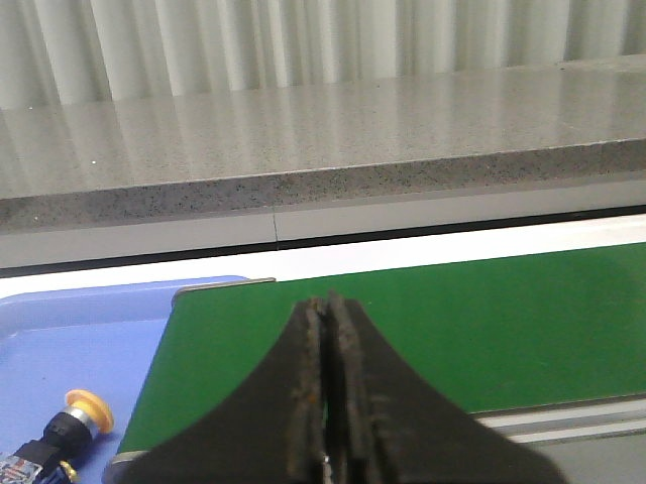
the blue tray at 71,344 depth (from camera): 42.5 cm
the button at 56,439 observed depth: 30.4 cm
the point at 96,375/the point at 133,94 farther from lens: the point at 133,94
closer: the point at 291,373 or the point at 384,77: the point at 291,373
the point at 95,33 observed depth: 94.8 cm
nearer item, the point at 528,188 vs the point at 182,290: the point at 182,290
